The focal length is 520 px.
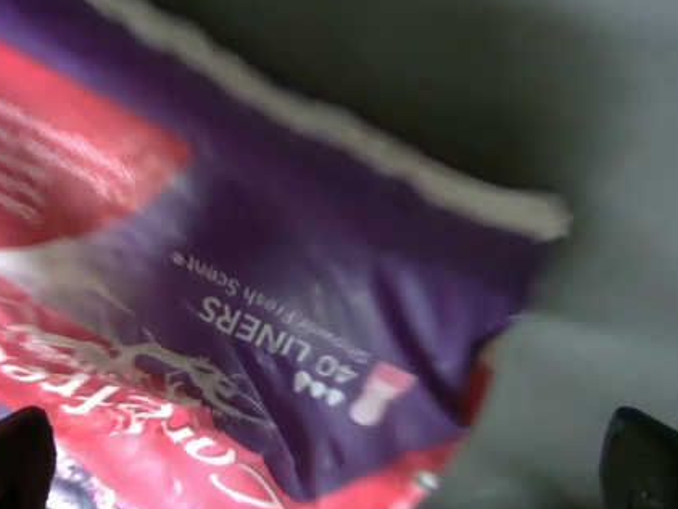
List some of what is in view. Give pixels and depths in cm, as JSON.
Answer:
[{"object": "purple-and-red liner pack", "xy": [203, 268], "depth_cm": 11.6}]

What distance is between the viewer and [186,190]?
114mm

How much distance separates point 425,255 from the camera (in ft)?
0.386

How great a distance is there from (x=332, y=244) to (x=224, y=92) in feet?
0.136

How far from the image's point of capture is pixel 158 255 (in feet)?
0.379

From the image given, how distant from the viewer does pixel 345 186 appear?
0.118 m

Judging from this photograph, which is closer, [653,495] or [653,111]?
[653,495]

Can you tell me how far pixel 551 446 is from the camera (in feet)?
0.542

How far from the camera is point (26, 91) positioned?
0.108 meters

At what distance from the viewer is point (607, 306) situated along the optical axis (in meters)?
0.138

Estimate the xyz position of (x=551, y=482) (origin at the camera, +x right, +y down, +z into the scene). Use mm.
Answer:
(69, 74, 172)

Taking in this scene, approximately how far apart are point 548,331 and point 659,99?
6.4 centimetres

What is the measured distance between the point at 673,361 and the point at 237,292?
0.116 m

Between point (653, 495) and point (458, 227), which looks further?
point (458, 227)

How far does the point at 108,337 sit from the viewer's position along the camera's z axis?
0.117 meters

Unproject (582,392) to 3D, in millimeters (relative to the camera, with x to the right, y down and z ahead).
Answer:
(70, 40, 153)

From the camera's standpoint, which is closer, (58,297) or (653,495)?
(653,495)

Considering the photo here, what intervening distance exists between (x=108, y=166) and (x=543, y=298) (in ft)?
0.372
